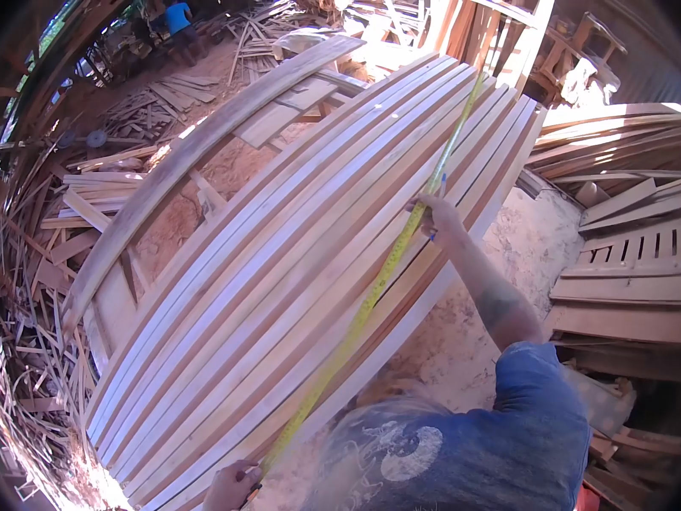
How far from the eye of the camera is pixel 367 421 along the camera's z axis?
1.204 ft

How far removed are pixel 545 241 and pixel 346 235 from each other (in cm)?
164.7

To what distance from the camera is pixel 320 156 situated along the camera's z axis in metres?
0.672

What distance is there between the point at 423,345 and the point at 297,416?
3.638 feet

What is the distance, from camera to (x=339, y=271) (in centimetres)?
54.5

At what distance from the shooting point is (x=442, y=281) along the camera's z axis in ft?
1.639

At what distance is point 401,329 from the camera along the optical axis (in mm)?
491

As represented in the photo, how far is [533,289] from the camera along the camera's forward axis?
1.320 m

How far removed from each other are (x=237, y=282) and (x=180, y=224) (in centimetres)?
159.3

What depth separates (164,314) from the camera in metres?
0.569

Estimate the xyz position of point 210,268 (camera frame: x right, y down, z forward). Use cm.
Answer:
(-32.1, 3.1, 59.0)

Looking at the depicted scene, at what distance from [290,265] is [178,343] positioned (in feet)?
1.180

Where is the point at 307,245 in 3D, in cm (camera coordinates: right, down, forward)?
(-7.3, -2.1, 57.9)

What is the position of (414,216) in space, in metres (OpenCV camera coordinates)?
(0.145, -0.075, 0.493)

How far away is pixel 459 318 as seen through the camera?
129.6 cm

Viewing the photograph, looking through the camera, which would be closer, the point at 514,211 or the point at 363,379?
the point at 363,379

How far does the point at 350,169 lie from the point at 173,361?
0.666m

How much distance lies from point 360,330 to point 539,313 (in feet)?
4.848

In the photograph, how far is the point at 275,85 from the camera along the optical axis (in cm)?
96.2
